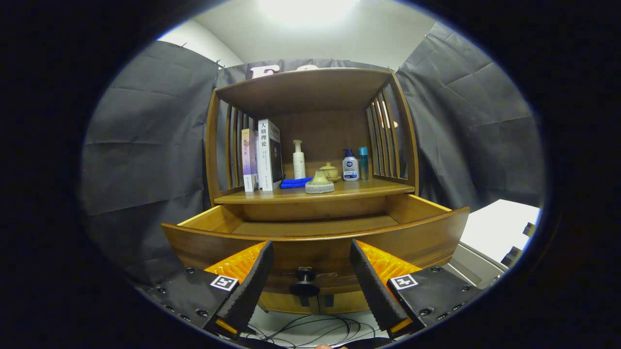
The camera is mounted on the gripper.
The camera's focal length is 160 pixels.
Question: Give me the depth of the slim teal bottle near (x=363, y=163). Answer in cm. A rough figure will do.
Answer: ~58 centimeters

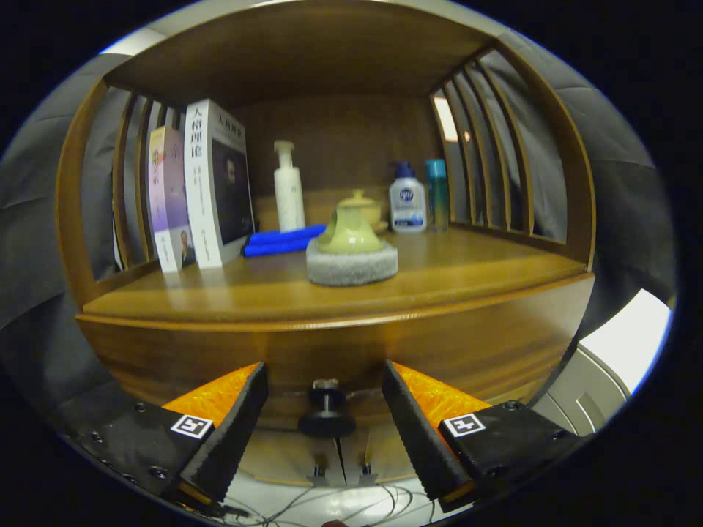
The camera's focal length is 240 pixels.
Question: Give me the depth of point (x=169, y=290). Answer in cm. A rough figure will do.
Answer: ~18 centimeters

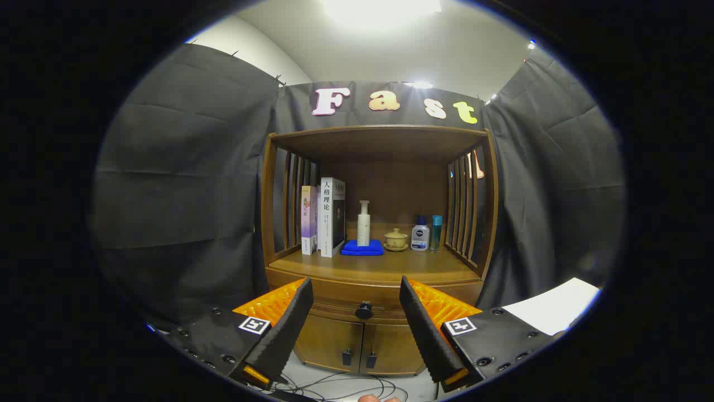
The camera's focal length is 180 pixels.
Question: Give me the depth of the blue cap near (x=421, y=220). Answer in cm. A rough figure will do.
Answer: ~51 centimeters

